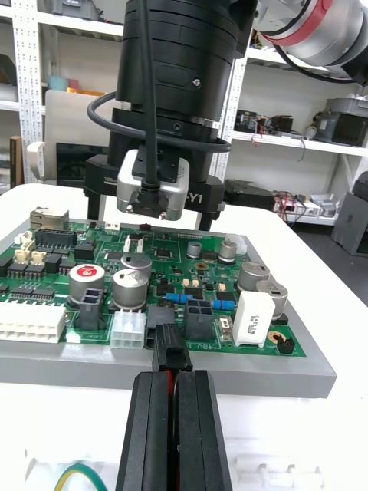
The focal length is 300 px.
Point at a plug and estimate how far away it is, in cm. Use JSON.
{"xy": [170, 354], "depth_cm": 10.8}
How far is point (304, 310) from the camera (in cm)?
44.0
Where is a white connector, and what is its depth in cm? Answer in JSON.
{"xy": [31, 322], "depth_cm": 11.9}
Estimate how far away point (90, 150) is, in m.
1.682
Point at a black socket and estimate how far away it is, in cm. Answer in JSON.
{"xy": [160, 316], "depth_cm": 13.2}
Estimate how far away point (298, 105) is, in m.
2.600
